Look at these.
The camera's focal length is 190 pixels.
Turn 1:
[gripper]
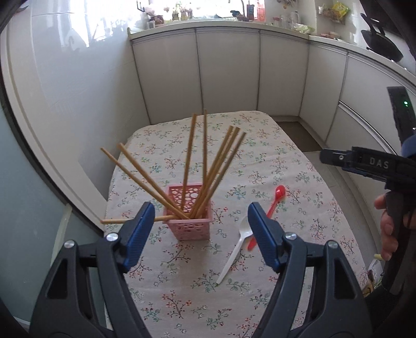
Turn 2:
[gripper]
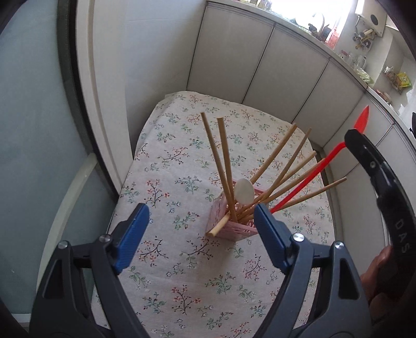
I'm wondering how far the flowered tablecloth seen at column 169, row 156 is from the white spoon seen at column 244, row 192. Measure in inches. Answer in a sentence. They're about 8.8 inches apart.
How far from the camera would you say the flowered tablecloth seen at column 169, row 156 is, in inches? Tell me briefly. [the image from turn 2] About 14.7 inches.
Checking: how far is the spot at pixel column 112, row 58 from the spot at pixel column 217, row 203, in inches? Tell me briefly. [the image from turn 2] Roughly 10.8 inches.
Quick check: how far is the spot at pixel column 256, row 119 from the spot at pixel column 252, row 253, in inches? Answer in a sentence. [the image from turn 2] My estimate is 17.9 inches.
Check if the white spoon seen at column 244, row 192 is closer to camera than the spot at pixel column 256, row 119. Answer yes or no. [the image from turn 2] Yes.
